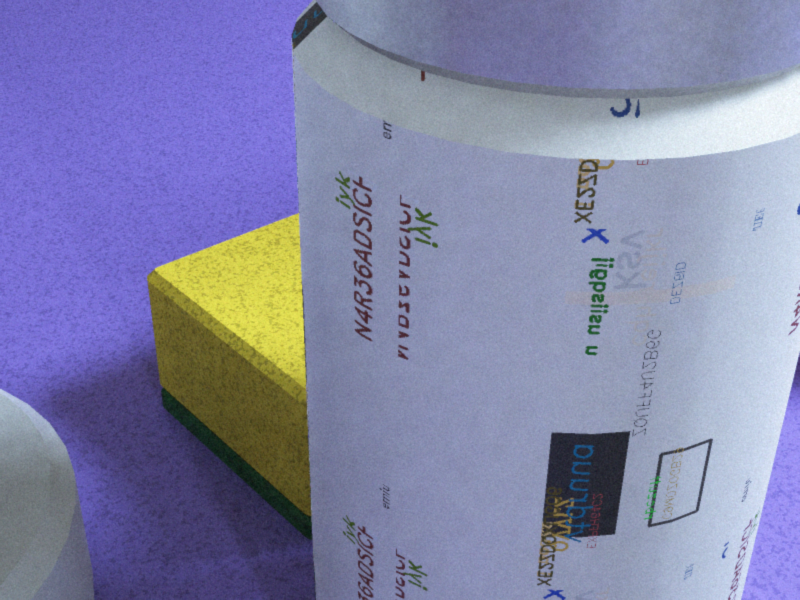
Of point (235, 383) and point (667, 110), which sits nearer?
point (667, 110)

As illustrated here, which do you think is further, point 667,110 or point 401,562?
point 401,562

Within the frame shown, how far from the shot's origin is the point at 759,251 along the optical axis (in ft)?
0.47

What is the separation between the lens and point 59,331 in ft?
1.07

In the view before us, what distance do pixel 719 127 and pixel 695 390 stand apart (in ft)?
0.12

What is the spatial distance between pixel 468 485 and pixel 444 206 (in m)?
0.04

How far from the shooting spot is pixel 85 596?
0.755ft

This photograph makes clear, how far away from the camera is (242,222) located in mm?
376

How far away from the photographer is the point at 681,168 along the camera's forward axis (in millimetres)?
133

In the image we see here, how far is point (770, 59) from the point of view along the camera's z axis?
0.13 metres

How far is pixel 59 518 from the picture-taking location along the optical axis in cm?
21.8

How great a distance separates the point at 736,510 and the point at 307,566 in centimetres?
10.8

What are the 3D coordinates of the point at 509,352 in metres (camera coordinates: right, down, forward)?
(0.013, 0.006, 0.147)

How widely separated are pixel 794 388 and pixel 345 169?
0.640 ft

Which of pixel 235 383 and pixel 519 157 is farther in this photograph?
pixel 235 383

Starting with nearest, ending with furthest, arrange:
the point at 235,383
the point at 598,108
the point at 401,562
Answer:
the point at 598,108 < the point at 401,562 < the point at 235,383

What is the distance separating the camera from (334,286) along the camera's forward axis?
0.528 feet

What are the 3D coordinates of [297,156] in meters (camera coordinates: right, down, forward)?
(-0.014, -0.020, 0.167)

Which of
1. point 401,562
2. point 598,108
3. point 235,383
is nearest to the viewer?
point 598,108

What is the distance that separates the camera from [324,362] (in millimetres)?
172

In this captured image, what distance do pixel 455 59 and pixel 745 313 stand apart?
1.94 inches

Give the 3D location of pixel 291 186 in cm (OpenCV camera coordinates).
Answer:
(-3.6, -3.8, 39.6)

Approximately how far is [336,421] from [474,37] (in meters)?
0.07
